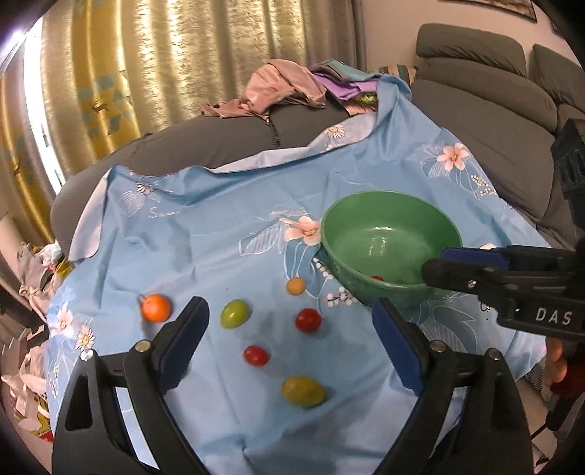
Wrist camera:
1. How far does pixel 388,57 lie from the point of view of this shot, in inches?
36.3 in.
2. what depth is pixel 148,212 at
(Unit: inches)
19.5 in.
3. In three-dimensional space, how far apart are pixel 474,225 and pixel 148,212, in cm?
79.7 cm.
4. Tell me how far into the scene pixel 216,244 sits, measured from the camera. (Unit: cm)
39.3 cm.
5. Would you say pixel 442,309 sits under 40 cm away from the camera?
Yes.
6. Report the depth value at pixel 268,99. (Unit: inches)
22.1 in.
